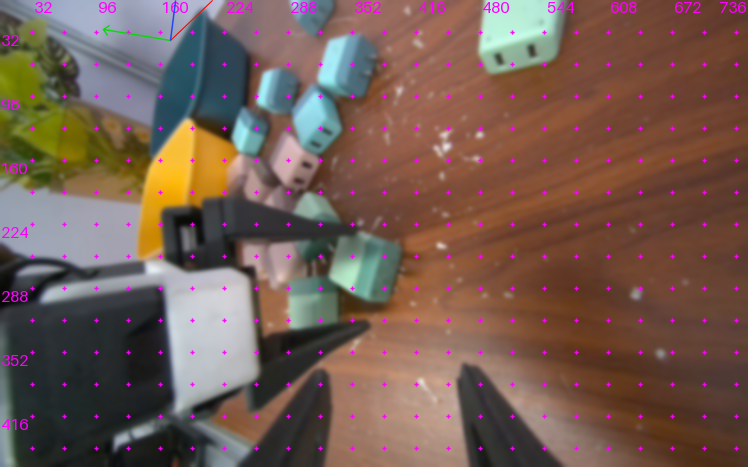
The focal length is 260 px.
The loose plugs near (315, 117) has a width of 47 millimetres.
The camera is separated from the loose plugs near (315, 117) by 251 millimetres.
